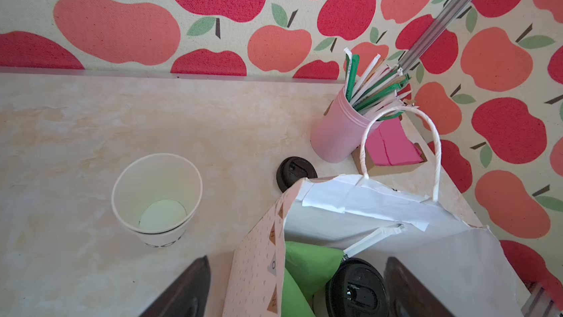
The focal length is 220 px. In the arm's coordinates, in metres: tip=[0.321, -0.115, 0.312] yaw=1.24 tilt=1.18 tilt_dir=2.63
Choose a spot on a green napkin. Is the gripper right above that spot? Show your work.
Green napkin: pixel (306, 266)
Spot straight below the gripper: (211, 311)
Error right in the picture ≈ 0.086 m
Error up in the picture ≈ 0.036 m
Picture right, in the arm's axes = (cos(yaw), sin(yaw)) = (cos(1.24), sin(1.24)) = (0.325, 0.946)
Picture up, in the arm's axes = (-sin(yaw), cos(yaw)) = (-0.946, 0.325)
Move = error right × picture right + error up × picture up = 0.086 × (0.325, 0.946) + 0.036 × (-0.946, 0.325) = (-0.006, 0.093) m
Target = tip + move = (0.321, -0.115) + (-0.006, 0.093) = (0.315, -0.022) m
Length of the move = √((-0.006)² + 0.093²) = 0.093 m
Lined up (within 0.02 m)? 0.093 ≥ 0.02, so no
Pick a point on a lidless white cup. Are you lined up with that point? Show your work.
Lidless white cup: pixel (157, 196)
Spot straight below the gripper: (211, 311)
Error right in the picture ≈ -0.109 m
Error up in the picture ≈ 0.124 m
Picture right, in the arm's axes = (cos(yaw), sin(yaw)) = (cos(1.24), sin(1.24)) = (0.325, 0.946)
Picture up, in the arm's axes = (-sin(yaw), cos(yaw)) = (-0.946, 0.325)
Move = error right × picture right + error up × picture up = -0.109 × (0.325, 0.946) + 0.124 × (-0.946, 0.325) = (-0.153, -0.063) m
Target = tip + move = (0.321, -0.115) + (-0.153, -0.063) = (0.168, -0.178) m
Length of the move = √((-0.153)² + (-0.063)²) = 0.165 m
Lined up (within 0.02 m)? 0.165 ≥ 0.02, so no
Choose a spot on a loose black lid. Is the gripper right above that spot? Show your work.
Loose black lid: pixel (294, 172)
Spot straight below the gripper: (211, 311)
Error right in the picture ≈ 0.113 m
Error up in the picture ≈ 0.219 m
Picture right, in the arm's axes = (cos(yaw), sin(yaw)) = (cos(1.24), sin(1.24)) = (0.325, 0.946)
Picture up, in the arm's axes = (-sin(yaw), cos(yaw)) = (-0.946, 0.325)
Move = error right × picture right + error up × picture up = 0.113 × (0.325, 0.946) + 0.219 × (-0.946, 0.325) = (-0.170, 0.178) m
Target = tip + move = (0.321, -0.115) + (-0.170, 0.178) = (0.151, 0.063) m
Length of the move = √((-0.170)² + 0.178²) = 0.246 m
Lined up (within 0.02 m)? 0.246 ≥ 0.02, so no
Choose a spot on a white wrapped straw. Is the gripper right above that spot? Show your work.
White wrapped straw: pixel (372, 239)
Spot straight below the gripper: (211, 311)
Error right in the picture ≈ 0.155 m
Error up in the picture ≈ 0.062 m
Picture right, in the arm's axes = (cos(yaw), sin(yaw)) = (cos(1.24), sin(1.24)) = (0.325, 0.946)
Picture up, in the arm's axes = (-sin(yaw), cos(yaw)) = (-0.946, 0.325)
Move = error right × picture right + error up × picture up = 0.155 × (0.325, 0.946) + 0.062 × (-0.946, 0.325) = (-0.008, 0.167) m
Target = tip + move = (0.321, -0.115) + (-0.008, 0.167) = (0.313, 0.052) m
Length of the move = √((-0.008)² + 0.167²) = 0.167 m
Lined up (within 0.02 m)? 0.167 ≥ 0.02, so no
